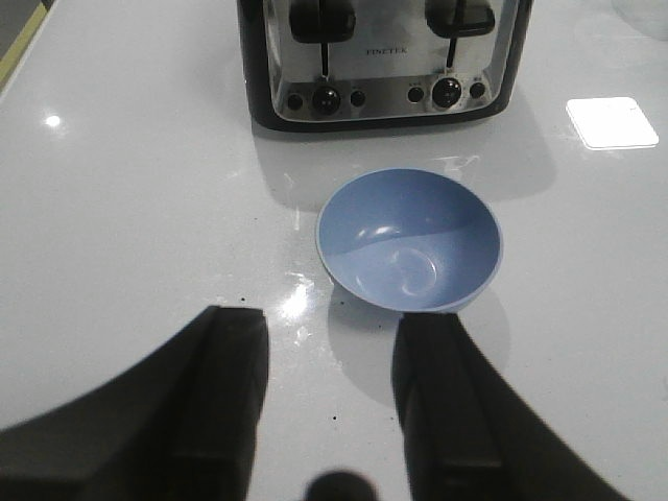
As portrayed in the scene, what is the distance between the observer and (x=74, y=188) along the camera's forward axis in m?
0.482

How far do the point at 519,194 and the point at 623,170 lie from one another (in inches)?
4.22

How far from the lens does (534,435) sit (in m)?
0.076

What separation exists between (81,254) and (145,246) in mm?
52

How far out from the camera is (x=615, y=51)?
0.613m

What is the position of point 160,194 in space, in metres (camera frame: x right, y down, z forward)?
(-0.162, -0.030, 0.476)

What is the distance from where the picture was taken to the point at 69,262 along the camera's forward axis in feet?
1.403

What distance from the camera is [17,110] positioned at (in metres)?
0.558

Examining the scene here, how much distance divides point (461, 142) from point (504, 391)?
1.491 ft

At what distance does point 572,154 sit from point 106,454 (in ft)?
1.698

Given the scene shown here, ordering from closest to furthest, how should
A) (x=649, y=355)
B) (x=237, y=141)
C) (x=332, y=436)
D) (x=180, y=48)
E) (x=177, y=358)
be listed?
(x=177, y=358) → (x=332, y=436) → (x=649, y=355) → (x=237, y=141) → (x=180, y=48)

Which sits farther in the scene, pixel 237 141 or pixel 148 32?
pixel 148 32

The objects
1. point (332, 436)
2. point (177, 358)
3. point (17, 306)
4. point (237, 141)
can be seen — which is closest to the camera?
point (177, 358)

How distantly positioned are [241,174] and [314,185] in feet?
0.236

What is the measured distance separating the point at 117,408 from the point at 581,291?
15.66 inches

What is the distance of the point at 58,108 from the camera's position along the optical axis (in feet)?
1.833

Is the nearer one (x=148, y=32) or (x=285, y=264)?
(x=285, y=264)

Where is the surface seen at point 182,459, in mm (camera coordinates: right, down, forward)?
(-22, 34, 75)

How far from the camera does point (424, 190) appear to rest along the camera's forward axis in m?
0.417

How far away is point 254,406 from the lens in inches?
3.70

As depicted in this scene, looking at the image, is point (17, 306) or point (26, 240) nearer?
point (17, 306)

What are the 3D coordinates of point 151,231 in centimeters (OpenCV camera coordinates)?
(-16.0, 0.3, 44.8)

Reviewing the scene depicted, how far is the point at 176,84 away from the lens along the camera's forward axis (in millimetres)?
585
